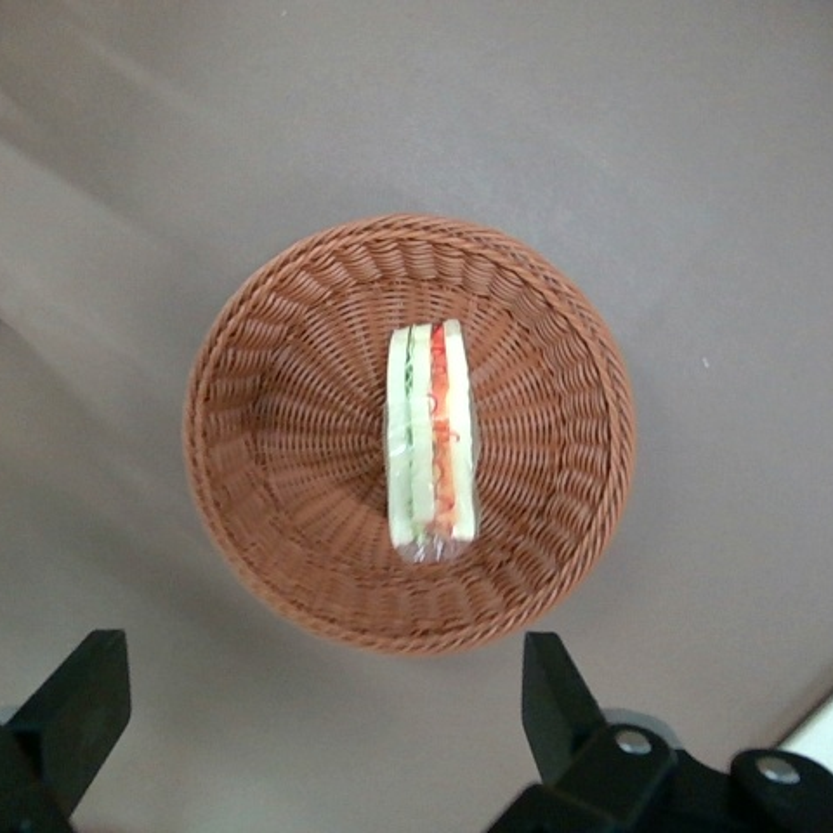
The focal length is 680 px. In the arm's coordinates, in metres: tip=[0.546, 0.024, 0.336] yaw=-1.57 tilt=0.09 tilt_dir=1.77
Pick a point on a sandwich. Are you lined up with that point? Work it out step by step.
Sandwich: at (431, 439)
Where the gripper would land: (393, 440)
Offset right in the picture ≈ 0.022 m
Offset up in the picture ≈ 0.001 m
Picture right, in the arm's axes = (cos(yaw), sin(yaw)) = (cos(-1.57), sin(-1.57)) = (0.001, -1.000)
Picture up, in the arm's axes = (-sin(yaw), cos(yaw)) = (1.000, 0.001)
Move = offset right × picture right + offset up × picture up = 0.022 × (0.001, -1.000) + 0.001 × (1.000, 0.001) = (0.001, -0.022) m
Target = tip + move = (0.546, 0.024) + (0.001, -0.022) = (0.547, 0.002) m
Length of the move = √(0.001² + (-0.022)²) = 0.022 m
Lined up (within 0.02 m)? 0.022 ≥ 0.02, so no
